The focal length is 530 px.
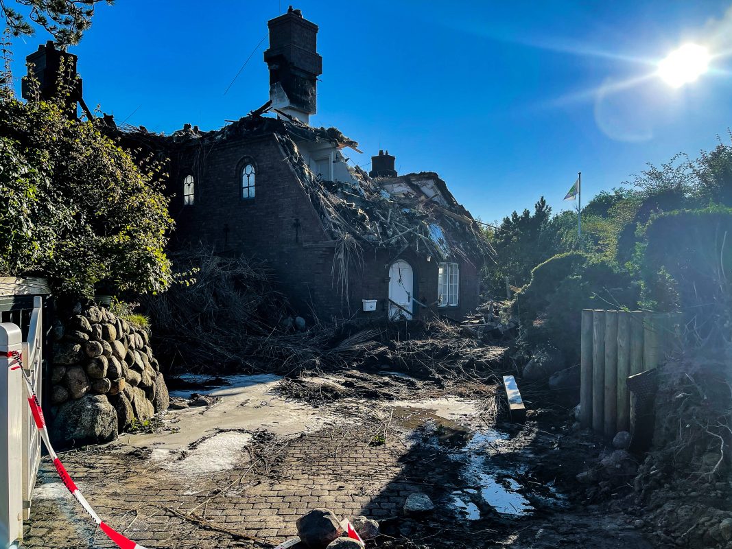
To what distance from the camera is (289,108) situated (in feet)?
67.2

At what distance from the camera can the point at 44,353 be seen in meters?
6.00

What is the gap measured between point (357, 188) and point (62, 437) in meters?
14.1

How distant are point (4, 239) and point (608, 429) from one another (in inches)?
283

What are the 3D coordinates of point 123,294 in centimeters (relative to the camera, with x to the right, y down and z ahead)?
(-476, 38, 1028)

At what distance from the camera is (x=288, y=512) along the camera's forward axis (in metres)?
4.70

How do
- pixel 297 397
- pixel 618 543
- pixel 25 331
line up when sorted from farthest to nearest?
pixel 297 397 > pixel 25 331 > pixel 618 543

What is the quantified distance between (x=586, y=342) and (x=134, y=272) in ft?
21.4

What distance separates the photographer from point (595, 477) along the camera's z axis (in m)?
5.62

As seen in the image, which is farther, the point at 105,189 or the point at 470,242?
the point at 470,242

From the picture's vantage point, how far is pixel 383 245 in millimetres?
16585

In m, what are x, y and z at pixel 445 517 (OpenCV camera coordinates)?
(0.71, 2.18, 4.78)

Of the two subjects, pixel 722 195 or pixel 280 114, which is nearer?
pixel 722 195

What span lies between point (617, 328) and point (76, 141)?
304 inches

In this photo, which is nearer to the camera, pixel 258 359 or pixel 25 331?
pixel 25 331

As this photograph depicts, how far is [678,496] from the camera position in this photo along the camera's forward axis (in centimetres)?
469

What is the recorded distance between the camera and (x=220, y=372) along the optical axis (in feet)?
38.6

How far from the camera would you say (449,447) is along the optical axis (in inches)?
277

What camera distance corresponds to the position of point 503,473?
20.1 ft

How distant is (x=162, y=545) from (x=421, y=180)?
2186cm

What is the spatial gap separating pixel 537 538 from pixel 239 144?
52.0 feet

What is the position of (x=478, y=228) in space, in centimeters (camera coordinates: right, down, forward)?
(492, -200, 2340)

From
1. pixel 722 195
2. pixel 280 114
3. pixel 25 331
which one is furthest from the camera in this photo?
pixel 280 114
